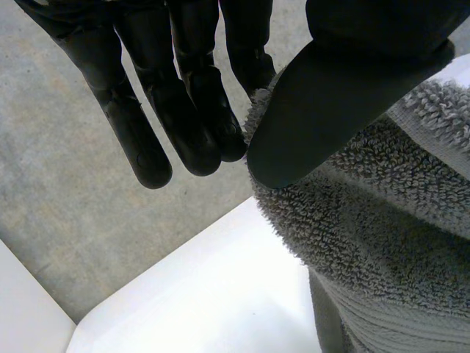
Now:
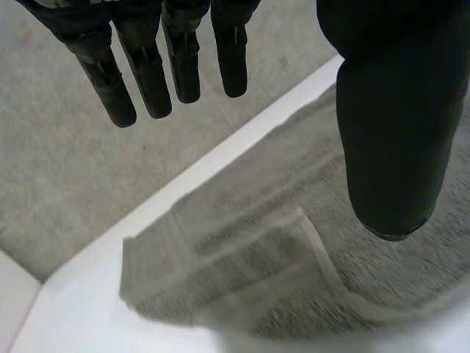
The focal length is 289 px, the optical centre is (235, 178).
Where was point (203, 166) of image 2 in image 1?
[243, 214]
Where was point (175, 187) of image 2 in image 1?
[214, 233]
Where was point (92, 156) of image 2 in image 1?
[137, 198]
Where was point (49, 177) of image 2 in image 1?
[94, 216]
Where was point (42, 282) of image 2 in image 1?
[75, 322]
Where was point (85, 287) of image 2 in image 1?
[124, 335]
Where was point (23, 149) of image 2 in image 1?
[74, 189]
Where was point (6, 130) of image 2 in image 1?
[62, 170]
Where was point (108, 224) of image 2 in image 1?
[144, 266]
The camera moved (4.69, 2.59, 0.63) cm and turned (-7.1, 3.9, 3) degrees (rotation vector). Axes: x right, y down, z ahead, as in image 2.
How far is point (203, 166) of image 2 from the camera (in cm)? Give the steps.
Match in image 1: (243, 214)
Lens distortion: small
Without the rotation = (243, 214) rotated by (7.1, -3.9, -3) degrees = (224, 178)
Shift in x = 224 - 203 = 21 px
Pixels from centre = 224 - 235 = -11 px
Depth = (focal length * move right - pixels from centre * move ahead) / shift = (289 * 4.69 - (-11) * 0.63) / 21 = (1355.41 - (-6.93)) / 21 = 1362.34 / 21 = 64.9 cm
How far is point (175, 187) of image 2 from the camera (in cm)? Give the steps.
Match in image 1: (214, 233)
Lens distortion: small
Without the rotation = (214, 233) rotated by (7.1, -3.9, -3) degrees = (197, 198)
Shift in x = 197 - 175 = 22 px
Pixels from centre = 197 - 235 = -38 px
Depth = (focal length * move right - pixels from centre * move ahead) / shift = (289 * 4.69 - (-38) * 0.63) / 22 = (1355.41 - (-23.94)) / 22 = 1379.35 / 22 = 62.7 cm
